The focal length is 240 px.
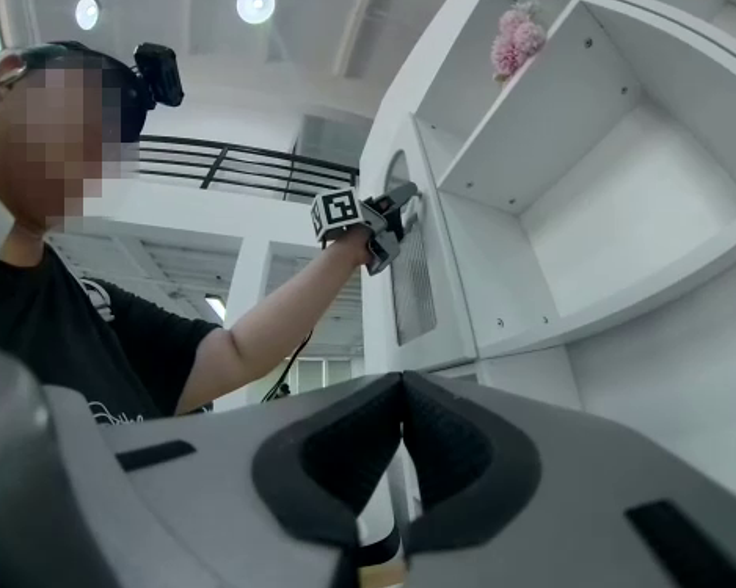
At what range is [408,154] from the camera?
20.35 inches

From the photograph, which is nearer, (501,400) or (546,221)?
(501,400)

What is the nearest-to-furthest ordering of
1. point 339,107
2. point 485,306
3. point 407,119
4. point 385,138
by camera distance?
point 485,306 < point 407,119 < point 385,138 < point 339,107

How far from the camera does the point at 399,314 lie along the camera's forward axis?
54.2 centimetres

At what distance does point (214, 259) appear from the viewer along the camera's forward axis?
8.505 feet

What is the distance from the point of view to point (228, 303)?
1.568m

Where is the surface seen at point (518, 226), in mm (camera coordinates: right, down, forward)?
(338, -146, 453)

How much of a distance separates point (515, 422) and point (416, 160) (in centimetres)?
53.8

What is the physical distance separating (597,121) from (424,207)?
0.365 metres

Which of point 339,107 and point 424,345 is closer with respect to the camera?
point 424,345

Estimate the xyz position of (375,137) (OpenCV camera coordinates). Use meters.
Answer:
(0.039, -1.480, 1.954)

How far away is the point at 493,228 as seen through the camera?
0.418 meters

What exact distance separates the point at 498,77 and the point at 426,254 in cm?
33.5

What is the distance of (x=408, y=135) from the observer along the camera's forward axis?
52.7cm

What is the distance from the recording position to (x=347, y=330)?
205.67 inches

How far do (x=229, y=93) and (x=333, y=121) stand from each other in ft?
5.817

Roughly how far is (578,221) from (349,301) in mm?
3593

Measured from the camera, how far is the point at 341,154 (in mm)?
3810

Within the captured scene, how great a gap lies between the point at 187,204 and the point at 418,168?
213.4 centimetres

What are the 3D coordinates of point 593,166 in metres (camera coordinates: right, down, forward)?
(0.417, -0.225, 0.281)

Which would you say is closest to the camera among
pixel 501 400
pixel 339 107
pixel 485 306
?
pixel 501 400

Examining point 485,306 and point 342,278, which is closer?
point 485,306

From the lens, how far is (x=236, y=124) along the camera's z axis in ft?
8.884
